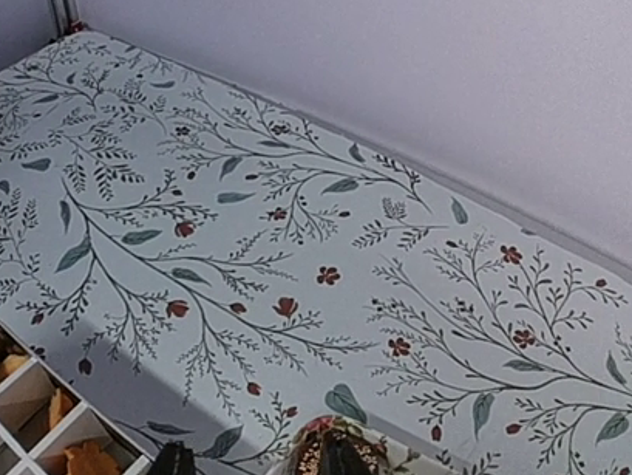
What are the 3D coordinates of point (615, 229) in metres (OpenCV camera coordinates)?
(0.255, -0.002, 0.400)

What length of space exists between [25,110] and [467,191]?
1.518 ft

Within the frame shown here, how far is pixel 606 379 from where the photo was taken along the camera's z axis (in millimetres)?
322

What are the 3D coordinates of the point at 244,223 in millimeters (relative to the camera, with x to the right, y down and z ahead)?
(-55, -11, 406)

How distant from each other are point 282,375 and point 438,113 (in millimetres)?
259

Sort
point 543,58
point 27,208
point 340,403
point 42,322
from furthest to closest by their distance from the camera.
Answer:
point 27,208 → point 543,58 → point 42,322 → point 340,403

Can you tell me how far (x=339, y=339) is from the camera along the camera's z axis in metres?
0.34

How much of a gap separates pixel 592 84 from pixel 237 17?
1.140 ft

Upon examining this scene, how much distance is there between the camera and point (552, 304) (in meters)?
0.36

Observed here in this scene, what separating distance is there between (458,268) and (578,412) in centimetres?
13.8

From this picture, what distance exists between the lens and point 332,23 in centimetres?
44.4

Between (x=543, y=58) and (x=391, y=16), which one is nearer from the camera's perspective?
(x=543, y=58)

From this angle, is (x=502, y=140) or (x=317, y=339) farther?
(x=502, y=140)

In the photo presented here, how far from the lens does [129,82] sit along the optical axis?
21.20 inches

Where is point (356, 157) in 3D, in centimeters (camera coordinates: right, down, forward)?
(3.6, -7.1, 46.3)

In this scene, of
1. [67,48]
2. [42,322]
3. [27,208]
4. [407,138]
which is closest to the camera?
[42,322]

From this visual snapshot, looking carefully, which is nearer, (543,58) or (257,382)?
(257,382)

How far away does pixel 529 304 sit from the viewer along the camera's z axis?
36.5cm

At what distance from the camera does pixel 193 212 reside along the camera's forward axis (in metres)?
0.41

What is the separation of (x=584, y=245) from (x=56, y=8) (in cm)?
73.0

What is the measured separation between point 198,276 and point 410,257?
0.15 meters

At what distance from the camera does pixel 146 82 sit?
0.54m

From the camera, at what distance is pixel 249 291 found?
36.3 cm
